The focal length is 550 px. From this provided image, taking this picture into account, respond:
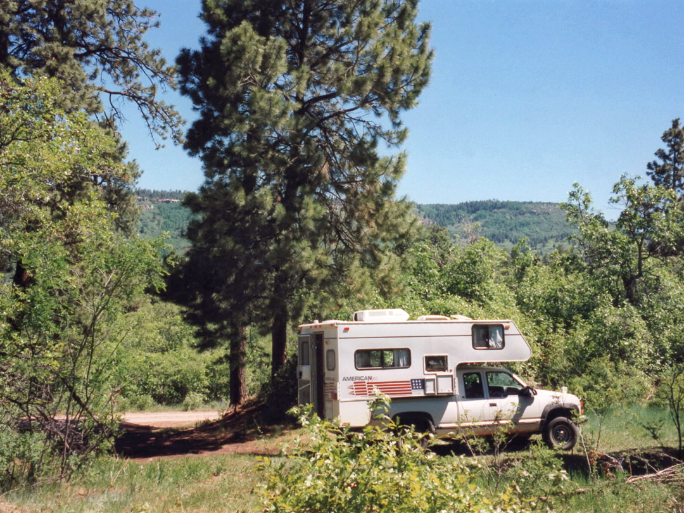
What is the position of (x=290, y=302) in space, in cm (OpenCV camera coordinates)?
(-137, 122, 1469)

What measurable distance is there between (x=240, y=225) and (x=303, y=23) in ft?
20.9

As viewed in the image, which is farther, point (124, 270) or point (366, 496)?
point (124, 270)

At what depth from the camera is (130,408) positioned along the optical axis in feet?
76.9

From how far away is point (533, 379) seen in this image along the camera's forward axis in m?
19.5

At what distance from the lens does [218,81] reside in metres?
15.2

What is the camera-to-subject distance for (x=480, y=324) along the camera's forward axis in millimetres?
12047

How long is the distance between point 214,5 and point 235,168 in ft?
15.4

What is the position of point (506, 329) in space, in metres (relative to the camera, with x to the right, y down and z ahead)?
(3.65, 1.62, 12.26)

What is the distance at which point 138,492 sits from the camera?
7.89 metres

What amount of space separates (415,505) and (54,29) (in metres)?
17.0

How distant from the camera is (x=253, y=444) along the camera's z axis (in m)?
13.9

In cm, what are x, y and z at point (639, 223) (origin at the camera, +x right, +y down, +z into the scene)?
(1195, -131, 2225)

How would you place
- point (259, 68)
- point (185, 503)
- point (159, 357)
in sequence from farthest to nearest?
point (159, 357)
point (259, 68)
point (185, 503)

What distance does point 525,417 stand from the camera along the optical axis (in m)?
11.9

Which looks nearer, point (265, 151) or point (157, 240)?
point (157, 240)

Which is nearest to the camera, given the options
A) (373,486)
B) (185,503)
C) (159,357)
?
(373,486)

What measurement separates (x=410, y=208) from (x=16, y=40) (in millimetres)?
12438

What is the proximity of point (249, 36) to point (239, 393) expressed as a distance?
10949mm

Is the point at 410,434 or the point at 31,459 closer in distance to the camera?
the point at 410,434

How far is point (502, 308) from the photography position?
20953 millimetres

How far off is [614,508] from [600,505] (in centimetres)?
19

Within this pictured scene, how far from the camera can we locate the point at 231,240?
47.2 ft
